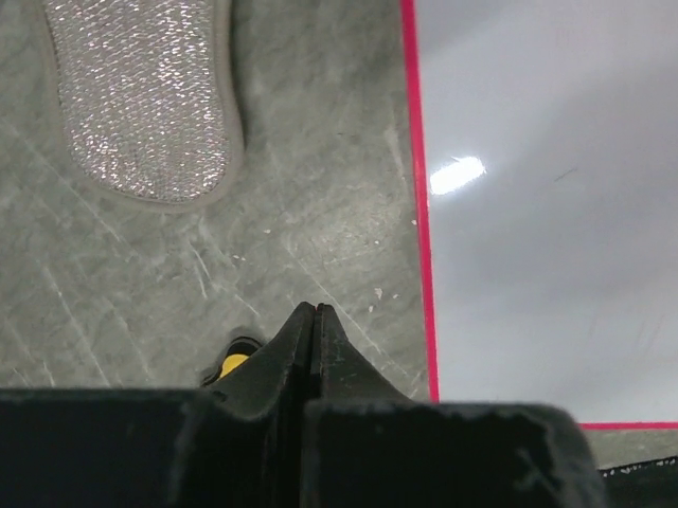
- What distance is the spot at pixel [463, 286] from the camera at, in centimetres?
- Around 25.6 cm
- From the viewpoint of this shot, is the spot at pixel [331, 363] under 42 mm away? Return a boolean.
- False
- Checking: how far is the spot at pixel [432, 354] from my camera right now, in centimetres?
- Around 28.5 cm
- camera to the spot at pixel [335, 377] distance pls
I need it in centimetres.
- Around 8.5 cm
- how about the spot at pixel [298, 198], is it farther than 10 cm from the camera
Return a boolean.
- True
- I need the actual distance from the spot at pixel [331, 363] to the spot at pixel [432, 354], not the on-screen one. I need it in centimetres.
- Around 20.5 cm
